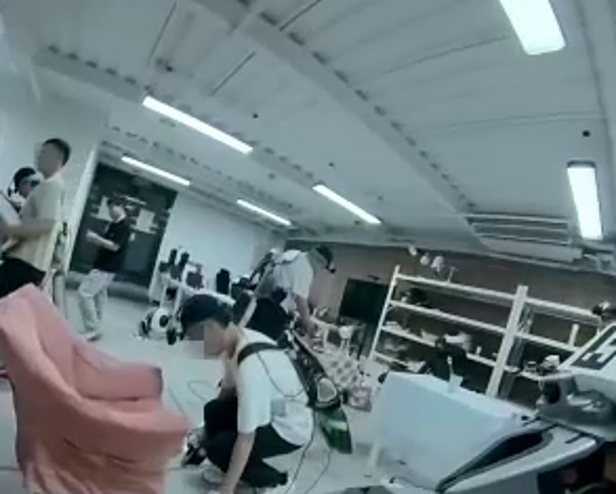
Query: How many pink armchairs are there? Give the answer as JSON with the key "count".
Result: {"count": 1}
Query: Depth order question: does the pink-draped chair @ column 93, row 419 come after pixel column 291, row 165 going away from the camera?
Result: no
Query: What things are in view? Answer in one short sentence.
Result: There are several people, a pink covered armchair, white shelves, a table with a white cloth and ceiling lights.
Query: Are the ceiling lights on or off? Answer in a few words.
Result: They are on.
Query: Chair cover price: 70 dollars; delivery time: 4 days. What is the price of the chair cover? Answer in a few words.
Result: 70 dollars
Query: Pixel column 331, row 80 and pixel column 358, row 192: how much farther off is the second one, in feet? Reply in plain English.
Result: It's 7.6 feet farther away.
